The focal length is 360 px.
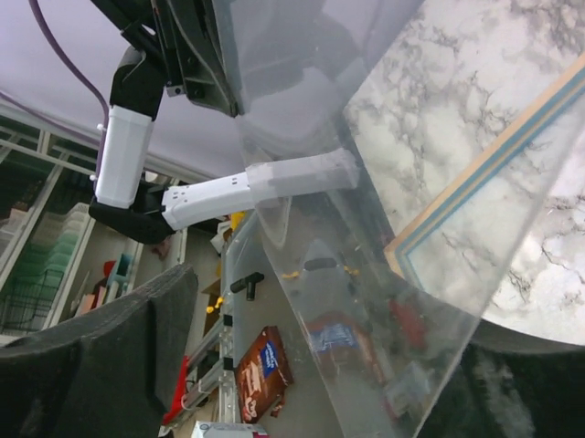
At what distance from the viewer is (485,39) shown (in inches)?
19.30

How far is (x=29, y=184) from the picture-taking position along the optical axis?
7.715 ft

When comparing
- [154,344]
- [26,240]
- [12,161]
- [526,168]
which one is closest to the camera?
[154,344]

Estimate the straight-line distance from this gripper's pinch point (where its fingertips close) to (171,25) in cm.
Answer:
28.5

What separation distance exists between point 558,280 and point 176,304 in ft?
1.158

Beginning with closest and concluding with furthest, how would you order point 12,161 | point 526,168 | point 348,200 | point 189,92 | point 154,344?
point 154,344
point 189,92
point 526,168
point 348,200
point 12,161

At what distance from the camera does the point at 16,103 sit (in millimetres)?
719

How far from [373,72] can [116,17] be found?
0.495 meters

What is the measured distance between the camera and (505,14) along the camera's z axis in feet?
1.555

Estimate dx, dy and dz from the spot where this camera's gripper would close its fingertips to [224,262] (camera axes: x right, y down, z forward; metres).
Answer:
(-0.217, 0.111, 0.987)

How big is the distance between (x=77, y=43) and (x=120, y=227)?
38.2 cm

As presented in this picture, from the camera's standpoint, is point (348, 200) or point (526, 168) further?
point (348, 200)

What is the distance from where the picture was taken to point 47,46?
66.4 centimetres

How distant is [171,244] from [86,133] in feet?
6.978

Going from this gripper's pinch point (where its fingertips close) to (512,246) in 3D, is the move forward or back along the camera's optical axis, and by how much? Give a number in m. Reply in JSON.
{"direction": "forward", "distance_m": 0.221}

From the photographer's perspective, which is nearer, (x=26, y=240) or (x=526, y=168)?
(x=526, y=168)

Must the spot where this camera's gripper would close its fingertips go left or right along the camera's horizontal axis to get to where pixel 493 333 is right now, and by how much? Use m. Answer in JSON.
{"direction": "right", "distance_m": 0.047}

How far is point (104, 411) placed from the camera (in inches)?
2.79

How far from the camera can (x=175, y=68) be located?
350 millimetres

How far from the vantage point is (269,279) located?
0.820m

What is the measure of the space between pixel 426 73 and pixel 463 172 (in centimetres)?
21.5

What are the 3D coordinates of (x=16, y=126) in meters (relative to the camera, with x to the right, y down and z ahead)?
(-1.930, -0.657, 2.461)

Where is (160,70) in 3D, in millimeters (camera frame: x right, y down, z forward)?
(-159, -178, 421)

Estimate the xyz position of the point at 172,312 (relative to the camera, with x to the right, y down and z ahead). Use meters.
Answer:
(-0.037, 0.028, 0.109)

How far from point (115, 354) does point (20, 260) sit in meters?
2.605

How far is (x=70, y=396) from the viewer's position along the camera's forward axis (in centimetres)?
6.0

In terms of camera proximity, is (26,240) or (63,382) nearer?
(63,382)
